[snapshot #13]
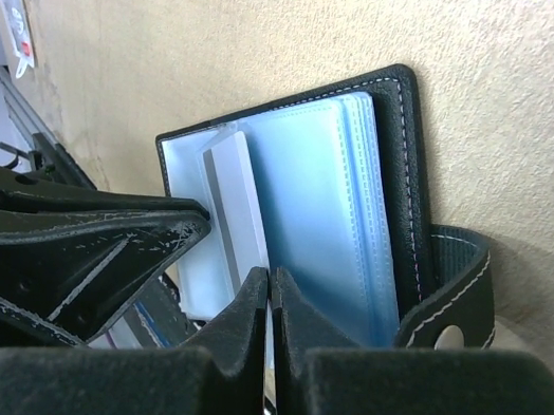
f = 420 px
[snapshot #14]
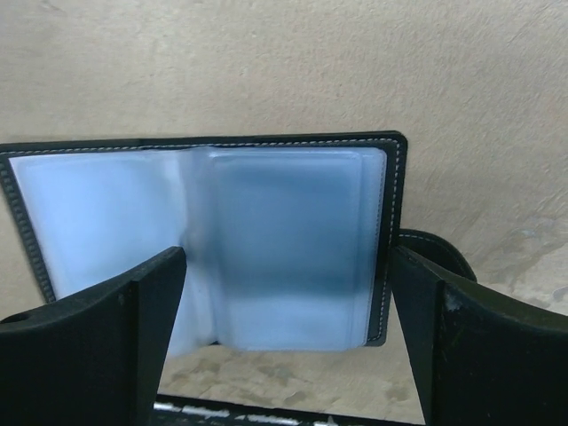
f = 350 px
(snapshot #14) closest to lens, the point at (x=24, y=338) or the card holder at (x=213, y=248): The point at (x=24, y=338).
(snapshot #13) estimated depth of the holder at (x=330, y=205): 12.8 cm.
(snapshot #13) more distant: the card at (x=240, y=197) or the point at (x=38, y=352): The card at (x=240, y=197).
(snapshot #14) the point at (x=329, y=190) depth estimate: 14.0 cm.
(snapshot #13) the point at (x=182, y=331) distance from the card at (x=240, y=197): 16.1 cm.
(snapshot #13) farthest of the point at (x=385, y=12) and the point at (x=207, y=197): The point at (x=207, y=197).
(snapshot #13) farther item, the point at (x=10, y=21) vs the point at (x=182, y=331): The point at (x=10, y=21).
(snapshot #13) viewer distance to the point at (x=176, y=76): 20.0 cm.
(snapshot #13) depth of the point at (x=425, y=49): 10.0 cm.
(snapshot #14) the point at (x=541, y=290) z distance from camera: 16.3 cm.
